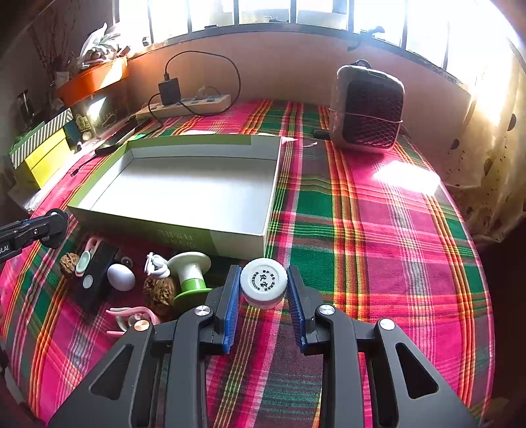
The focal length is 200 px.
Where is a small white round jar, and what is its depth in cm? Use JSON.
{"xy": [263, 282], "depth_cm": 10.7}
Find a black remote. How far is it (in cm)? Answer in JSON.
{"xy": [95, 279], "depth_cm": 12.0}
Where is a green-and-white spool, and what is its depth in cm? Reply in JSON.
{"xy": [190, 276], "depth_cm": 12.1}
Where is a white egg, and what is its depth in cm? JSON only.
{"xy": [121, 277], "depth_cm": 12.6}
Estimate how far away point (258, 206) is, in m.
0.20
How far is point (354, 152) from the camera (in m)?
0.28
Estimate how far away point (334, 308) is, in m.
0.07
